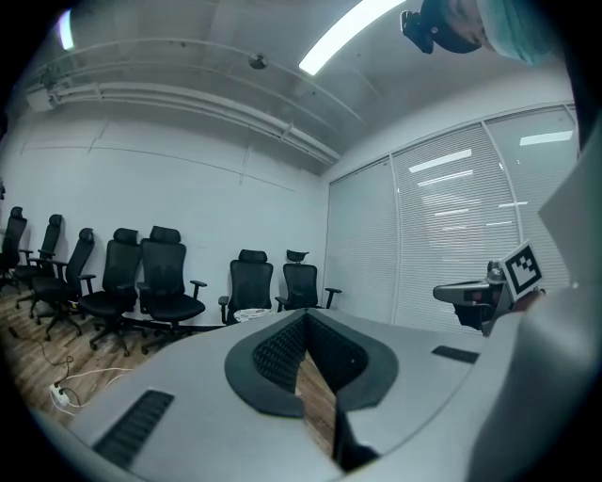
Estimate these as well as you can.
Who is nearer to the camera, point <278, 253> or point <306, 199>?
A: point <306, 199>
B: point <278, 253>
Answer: B
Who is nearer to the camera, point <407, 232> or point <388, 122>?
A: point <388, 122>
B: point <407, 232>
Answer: B
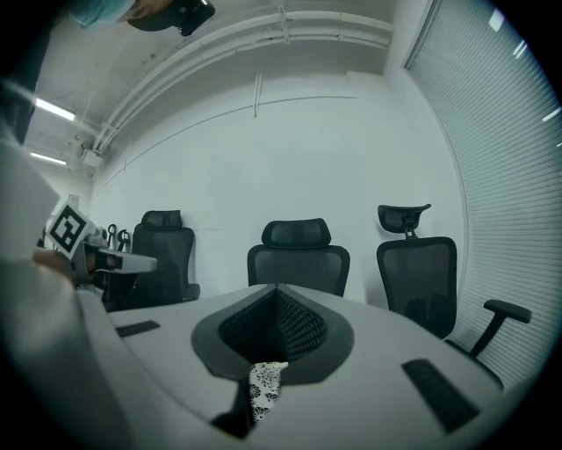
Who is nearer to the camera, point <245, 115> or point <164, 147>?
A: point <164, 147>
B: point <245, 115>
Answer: B
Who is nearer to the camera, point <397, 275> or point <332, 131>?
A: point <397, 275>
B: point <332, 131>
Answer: A
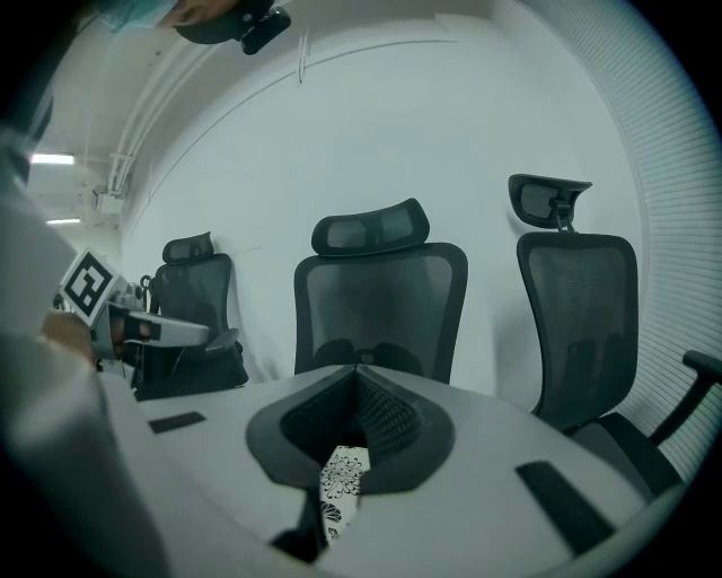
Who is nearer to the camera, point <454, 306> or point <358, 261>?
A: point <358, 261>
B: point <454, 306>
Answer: B
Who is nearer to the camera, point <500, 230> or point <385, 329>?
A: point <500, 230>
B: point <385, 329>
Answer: B
